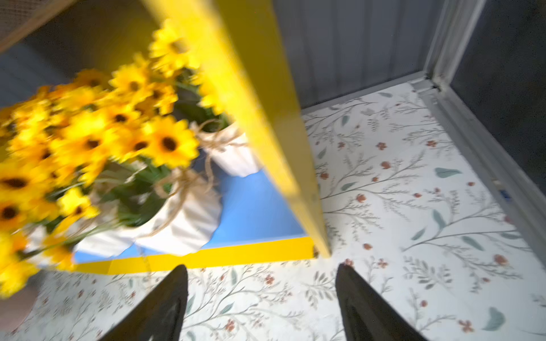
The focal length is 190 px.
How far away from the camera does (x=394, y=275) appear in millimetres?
268

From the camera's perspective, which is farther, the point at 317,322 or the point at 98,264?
the point at 98,264

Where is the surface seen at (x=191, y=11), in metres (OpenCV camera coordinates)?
(-0.023, -0.047, 0.061)

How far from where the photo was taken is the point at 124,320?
62 mm

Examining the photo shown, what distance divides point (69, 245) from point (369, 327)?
1.056 ft

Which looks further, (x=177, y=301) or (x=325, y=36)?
(x=325, y=36)

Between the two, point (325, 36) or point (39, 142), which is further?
point (325, 36)

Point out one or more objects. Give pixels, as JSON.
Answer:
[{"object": "yellow side panel", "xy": [265, 118]}]

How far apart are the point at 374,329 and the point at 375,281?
9.99 inches

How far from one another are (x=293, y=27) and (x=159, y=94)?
0.950 feet

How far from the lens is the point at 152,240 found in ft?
0.61

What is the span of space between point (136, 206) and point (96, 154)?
2.34 inches

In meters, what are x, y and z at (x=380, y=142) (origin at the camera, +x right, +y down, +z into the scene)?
(0.227, -0.044, 0.372)

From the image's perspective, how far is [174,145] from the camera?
0.499ft

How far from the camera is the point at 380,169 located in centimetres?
34.7

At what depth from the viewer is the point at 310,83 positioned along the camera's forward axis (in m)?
0.44

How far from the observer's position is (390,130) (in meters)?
0.38

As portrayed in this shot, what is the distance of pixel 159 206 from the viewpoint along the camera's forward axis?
0.19m
